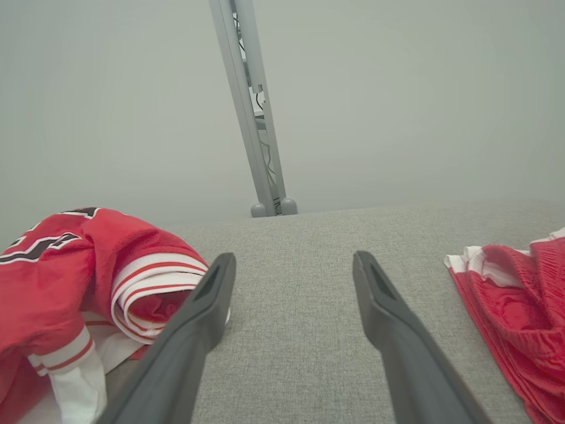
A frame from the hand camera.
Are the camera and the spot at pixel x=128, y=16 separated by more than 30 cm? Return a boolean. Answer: True
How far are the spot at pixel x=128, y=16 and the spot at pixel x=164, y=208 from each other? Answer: About 40.3 cm
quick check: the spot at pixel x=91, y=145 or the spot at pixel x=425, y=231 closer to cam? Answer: The spot at pixel x=425, y=231
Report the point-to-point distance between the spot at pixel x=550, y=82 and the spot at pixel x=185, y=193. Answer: About 80.8 cm
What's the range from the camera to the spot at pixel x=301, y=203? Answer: About 74.0 cm
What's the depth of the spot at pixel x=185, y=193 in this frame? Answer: About 73.4 cm
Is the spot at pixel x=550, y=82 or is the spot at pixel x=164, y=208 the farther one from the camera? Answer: The spot at pixel x=164, y=208
